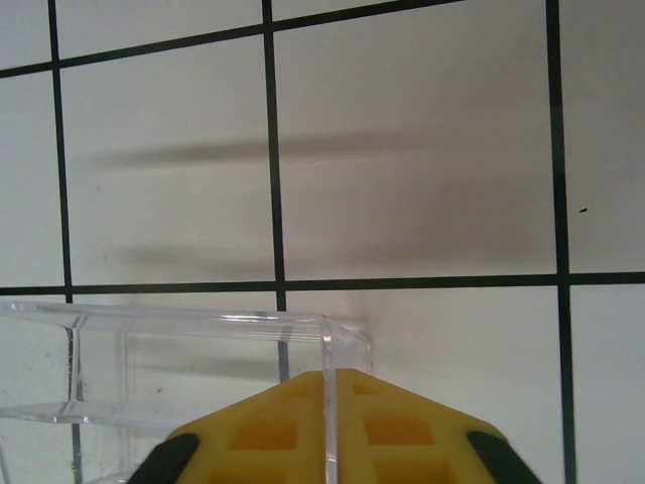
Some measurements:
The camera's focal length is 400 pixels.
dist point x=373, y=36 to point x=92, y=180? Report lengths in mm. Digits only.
131
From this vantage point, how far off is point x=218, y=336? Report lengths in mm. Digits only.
159
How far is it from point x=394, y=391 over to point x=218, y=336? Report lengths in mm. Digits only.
99
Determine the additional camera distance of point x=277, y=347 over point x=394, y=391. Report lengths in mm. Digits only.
76
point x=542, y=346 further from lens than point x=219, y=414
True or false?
True
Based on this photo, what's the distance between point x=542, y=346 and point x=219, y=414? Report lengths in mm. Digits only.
113
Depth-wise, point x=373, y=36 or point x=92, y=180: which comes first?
point x=373, y=36
